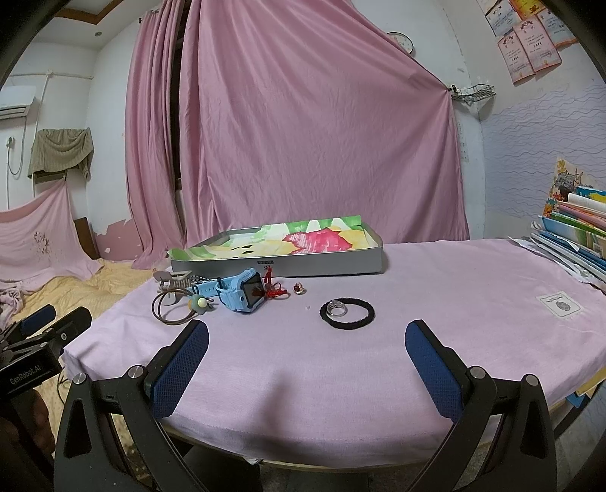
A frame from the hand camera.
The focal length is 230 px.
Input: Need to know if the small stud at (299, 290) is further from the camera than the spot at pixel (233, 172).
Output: No.
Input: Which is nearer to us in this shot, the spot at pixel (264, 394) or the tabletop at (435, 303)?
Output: The spot at pixel (264, 394).
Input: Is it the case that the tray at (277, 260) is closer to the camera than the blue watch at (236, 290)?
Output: No.
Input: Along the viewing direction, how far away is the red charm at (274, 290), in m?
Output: 0.29 m.
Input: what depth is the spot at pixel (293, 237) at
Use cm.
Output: 53 cm.
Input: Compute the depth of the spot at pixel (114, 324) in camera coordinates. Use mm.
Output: 219 mm.
